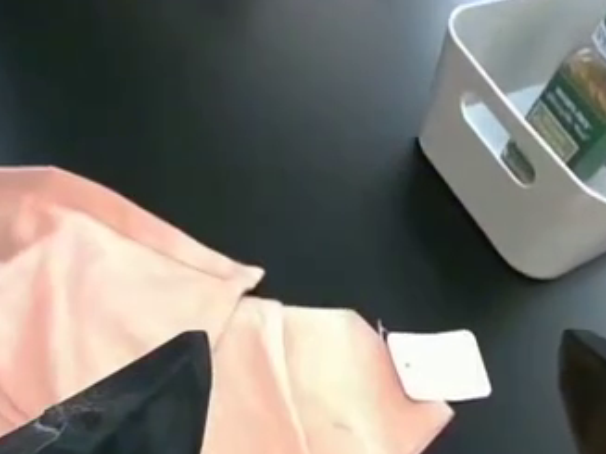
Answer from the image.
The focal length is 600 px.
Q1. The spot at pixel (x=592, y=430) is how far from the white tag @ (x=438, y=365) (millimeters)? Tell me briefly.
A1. Close to 196 millimeters.

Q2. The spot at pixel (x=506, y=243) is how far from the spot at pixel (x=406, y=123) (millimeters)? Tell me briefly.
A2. Close to 105 millimeters.

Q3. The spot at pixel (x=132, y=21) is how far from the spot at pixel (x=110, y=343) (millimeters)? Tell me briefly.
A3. Close to 227 millimeters.

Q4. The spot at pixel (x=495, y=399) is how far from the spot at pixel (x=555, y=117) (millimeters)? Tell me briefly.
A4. Close to 151 millimeters.

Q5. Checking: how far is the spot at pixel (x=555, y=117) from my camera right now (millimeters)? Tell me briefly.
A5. 316 millimeters from the camera.

